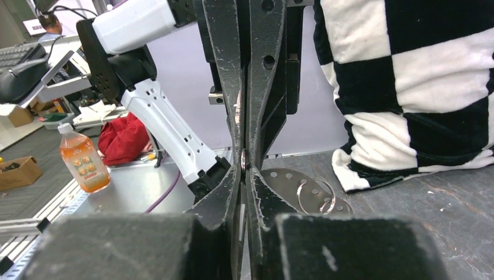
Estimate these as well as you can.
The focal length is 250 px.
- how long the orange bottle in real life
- Around 204 mm
